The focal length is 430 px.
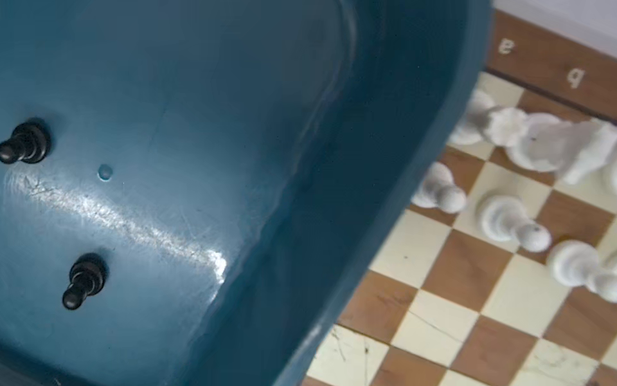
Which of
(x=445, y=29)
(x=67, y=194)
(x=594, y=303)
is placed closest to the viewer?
(x=445, y=29)

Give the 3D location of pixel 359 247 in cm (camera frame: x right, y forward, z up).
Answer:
(1.2, 12.0, -1.3)

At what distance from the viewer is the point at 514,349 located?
19.7 centimetres

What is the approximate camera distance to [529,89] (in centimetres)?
17.0

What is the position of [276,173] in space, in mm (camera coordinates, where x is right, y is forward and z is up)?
(-14, 175, 8)

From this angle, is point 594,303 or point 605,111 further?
point 594,303

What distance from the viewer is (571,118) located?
0.175 m

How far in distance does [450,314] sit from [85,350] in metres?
0.157

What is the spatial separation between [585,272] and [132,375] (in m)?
0.185

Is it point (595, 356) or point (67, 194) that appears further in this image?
point (595, 356)

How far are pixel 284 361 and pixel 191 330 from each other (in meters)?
0.077

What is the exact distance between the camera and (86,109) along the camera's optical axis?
15.6cm

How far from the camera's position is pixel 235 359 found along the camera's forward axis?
0.510 feet

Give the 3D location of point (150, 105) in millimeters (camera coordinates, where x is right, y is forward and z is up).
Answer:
(-63, 160, 33)

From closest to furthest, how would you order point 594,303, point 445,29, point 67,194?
point 445,29, point 67,194, point 594,303

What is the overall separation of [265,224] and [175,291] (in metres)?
0.049

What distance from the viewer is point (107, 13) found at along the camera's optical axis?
0.148 m

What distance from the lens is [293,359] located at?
0.413ft

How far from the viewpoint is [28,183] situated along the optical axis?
16.0 centimetres

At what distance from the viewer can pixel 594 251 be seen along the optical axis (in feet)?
0.600

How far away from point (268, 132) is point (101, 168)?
2.75 inches

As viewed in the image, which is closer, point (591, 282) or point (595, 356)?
point (591, 282)

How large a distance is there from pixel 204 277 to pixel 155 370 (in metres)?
0.051
